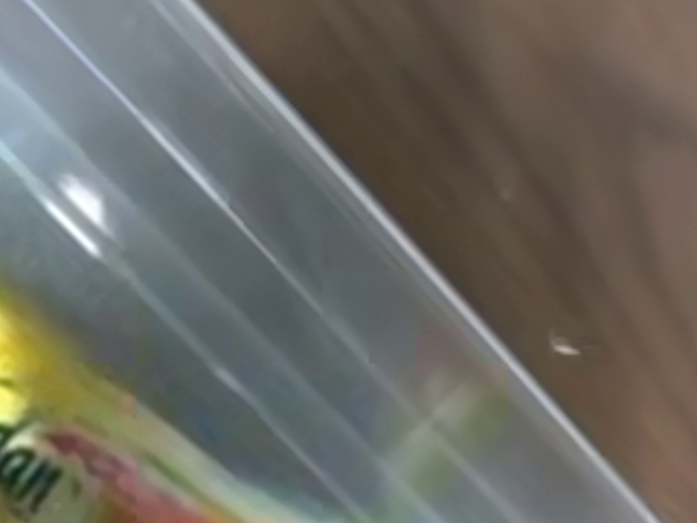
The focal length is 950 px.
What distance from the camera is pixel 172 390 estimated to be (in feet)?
0.767

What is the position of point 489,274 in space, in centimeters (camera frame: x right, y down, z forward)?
(4.2, 0.4, 28.2)

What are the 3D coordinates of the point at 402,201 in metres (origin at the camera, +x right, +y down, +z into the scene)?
(0.015, -0.017, 0.275)

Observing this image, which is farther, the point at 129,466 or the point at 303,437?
the point at 303,437

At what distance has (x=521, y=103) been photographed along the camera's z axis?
11.85 inches

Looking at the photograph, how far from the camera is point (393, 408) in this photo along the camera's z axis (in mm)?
259

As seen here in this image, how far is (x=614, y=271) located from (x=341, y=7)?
11.8cm

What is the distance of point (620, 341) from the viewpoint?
29.8cm

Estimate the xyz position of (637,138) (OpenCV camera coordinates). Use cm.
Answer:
(9.6, -4.0, 31.8)

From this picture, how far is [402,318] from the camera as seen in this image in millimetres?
267

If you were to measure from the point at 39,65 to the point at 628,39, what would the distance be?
195 mm

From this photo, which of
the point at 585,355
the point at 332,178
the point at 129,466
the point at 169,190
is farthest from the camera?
the point at 585,355

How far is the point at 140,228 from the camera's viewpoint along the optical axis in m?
0.239

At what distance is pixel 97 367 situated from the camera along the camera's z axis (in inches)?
8.96

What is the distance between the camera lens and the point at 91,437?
0.216m

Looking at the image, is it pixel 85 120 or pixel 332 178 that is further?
pixel 332 178

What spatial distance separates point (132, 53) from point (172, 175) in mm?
34

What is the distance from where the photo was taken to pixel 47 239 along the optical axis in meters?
0.229

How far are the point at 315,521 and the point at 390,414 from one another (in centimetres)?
3.7

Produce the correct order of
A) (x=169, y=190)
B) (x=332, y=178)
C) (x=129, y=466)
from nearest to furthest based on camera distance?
(x=129, y=466) < (x=169, y=190) < (x=332, y=178)

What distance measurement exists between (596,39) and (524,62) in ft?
0.106

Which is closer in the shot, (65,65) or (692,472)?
(65,65)

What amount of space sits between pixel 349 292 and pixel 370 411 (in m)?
0.033
